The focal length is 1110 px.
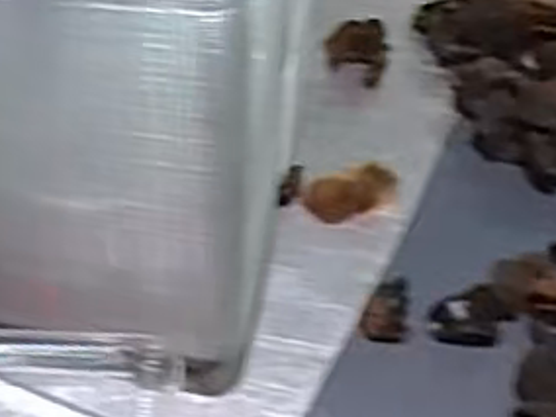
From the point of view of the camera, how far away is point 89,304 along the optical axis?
606mm

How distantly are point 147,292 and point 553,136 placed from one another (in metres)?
0.292

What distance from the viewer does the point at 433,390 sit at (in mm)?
642

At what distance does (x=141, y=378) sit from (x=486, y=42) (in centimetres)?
41.7

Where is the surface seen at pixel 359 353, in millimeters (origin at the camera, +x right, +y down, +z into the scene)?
(46, 83, 654)

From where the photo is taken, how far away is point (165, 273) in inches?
23.36

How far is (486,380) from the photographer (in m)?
0.646

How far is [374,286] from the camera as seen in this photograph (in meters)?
0.684

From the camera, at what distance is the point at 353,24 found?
792 millimetres

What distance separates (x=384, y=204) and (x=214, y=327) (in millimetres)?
172

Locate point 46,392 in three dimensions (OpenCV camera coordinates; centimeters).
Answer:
(-10.5, 8.4, 49.9)

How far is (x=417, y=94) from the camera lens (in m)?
0.793

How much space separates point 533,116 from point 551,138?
0.066ft

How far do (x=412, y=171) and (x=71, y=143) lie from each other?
0.910ft

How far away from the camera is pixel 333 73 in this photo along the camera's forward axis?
0.798 metres

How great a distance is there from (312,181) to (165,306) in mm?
167

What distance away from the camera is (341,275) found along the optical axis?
0.687m

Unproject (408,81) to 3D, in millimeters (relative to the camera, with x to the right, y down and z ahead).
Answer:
(91, -90, 801)
